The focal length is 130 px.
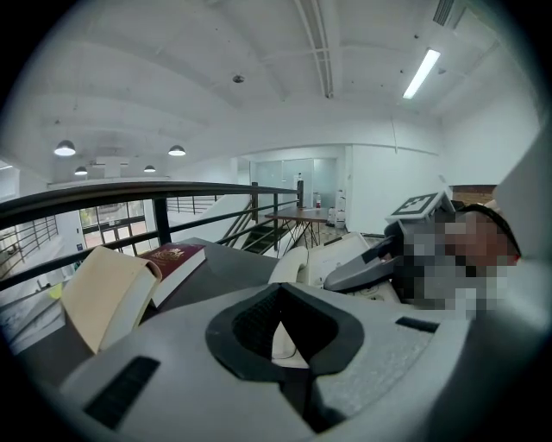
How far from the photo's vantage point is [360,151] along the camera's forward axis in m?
2.523

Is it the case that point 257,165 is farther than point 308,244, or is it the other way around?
point 257,165

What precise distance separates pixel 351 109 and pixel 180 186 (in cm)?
379.1

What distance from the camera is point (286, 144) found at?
122.19 inches

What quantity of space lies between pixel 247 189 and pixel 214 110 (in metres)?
4.033

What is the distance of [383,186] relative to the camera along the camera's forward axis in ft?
8.248

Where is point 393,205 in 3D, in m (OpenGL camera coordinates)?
(2.825, 0.357, -2.495)

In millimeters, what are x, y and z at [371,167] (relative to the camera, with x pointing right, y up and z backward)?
(2225, 1218, -2533)

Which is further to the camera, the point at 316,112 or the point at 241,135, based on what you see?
the point at 241,135

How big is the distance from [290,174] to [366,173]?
3115 mm

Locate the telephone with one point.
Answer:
(341, 252)

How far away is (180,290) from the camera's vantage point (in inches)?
8.91

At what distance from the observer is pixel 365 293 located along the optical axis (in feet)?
0.397

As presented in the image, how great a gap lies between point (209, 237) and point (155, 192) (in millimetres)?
2220

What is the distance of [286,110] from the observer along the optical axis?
2855 millimetres

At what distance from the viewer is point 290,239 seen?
2.439m

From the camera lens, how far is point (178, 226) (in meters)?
0.614

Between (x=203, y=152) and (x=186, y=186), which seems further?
(x=203, y=152)
